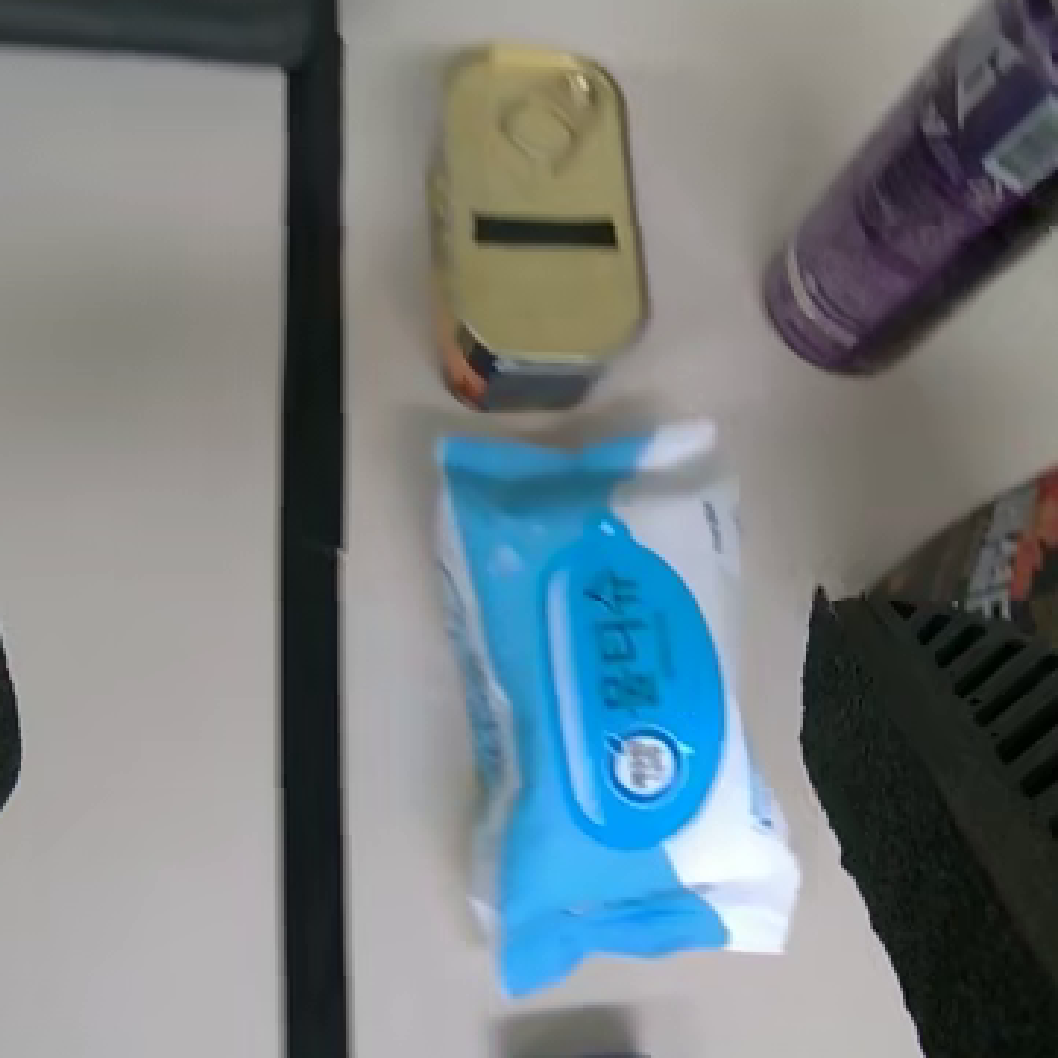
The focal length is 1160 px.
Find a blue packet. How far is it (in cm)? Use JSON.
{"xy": [628, 825], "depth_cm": 29.1}
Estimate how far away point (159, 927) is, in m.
0.312
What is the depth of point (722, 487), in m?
0.321
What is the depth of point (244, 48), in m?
0.374
